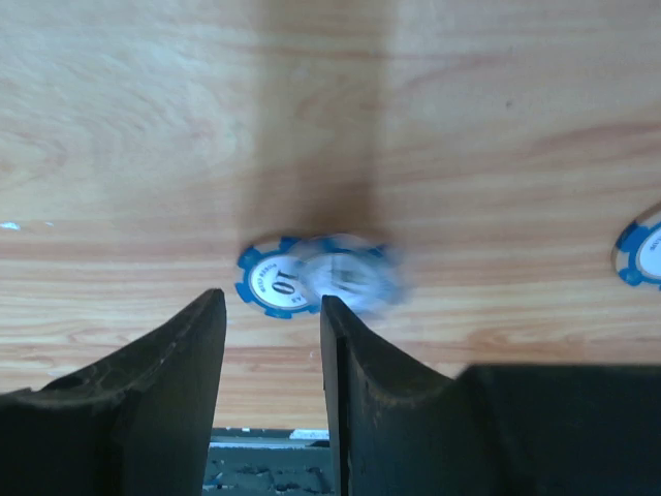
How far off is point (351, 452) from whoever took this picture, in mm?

73 millimetres

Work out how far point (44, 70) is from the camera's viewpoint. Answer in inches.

4.7 inches

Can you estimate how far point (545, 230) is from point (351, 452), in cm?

11.6 centimetres

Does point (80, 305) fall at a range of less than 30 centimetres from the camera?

Yes

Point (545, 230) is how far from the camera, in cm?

15.7 centimetres

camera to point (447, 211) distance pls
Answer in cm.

15.1 centimetres

